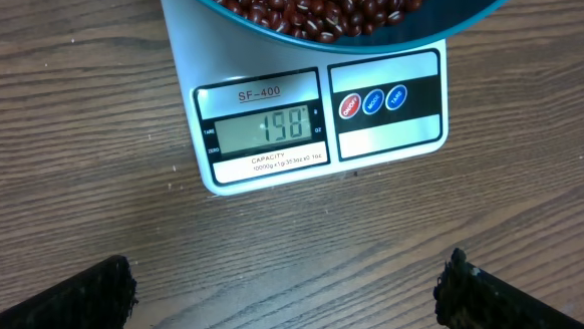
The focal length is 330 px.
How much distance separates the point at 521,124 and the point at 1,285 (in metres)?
0.347

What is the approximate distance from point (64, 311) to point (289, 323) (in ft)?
0.573

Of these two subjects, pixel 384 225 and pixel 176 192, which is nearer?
pixel 176 192

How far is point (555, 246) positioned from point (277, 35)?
0.901 ft

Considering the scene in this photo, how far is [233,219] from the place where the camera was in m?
0.205

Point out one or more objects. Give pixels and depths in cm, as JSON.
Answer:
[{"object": "scale", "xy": [271, 129], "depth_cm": 18.4}]

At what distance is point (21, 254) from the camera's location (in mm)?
188

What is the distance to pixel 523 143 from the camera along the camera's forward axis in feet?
0.756

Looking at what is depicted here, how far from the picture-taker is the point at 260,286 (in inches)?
8.39

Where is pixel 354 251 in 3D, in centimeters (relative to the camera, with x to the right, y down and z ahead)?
(4.2, 5.9, 22.1)

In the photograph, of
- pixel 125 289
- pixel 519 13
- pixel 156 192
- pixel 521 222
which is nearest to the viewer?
pixel 125 289

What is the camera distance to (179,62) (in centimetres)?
16.8

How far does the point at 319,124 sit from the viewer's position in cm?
18.8

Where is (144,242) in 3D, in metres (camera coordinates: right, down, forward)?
(-0.089, 0.047, 0.198)

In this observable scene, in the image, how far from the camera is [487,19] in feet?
0.702

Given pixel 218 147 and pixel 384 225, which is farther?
pixel 384 225

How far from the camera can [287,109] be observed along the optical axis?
0.598ft

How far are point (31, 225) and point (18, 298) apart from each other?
4.5 centimetres
